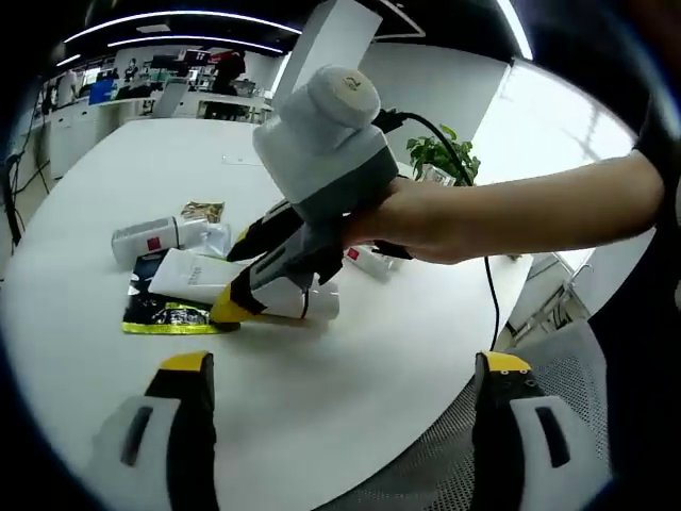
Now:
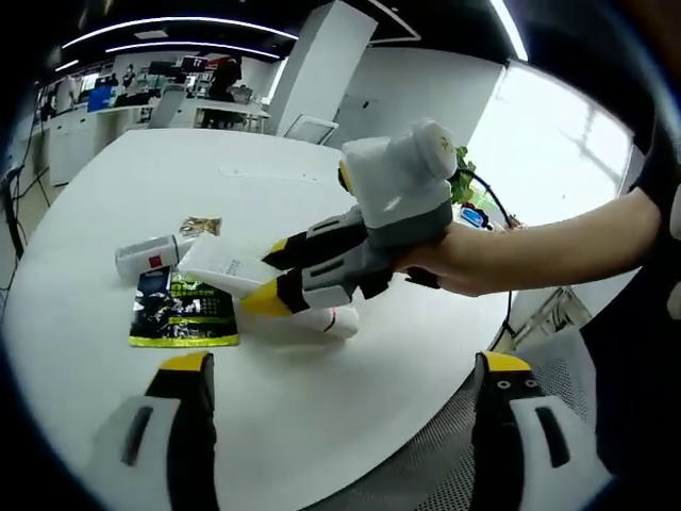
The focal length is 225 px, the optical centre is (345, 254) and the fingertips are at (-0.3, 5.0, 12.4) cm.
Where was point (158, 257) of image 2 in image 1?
[156, 238]
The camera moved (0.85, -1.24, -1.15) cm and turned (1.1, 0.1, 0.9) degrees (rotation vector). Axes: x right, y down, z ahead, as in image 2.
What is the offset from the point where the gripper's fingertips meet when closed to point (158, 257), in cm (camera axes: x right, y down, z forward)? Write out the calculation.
In image 1: (156, 238)
Lens distortion: too large to triangulate
Depth ≈ 18.8 cm
Right of the camera ≈ -21.1 cm
Down from the camera ≈ 0.2 cm
Offset = (right, down, depth) − fingertips = (-21.1, 0.2, 18.8) − (-0.3, 5.0, 12.4) = (-20.8, -4.8, 6.4) cm
If I closed now, would that point be between the fingertips? no
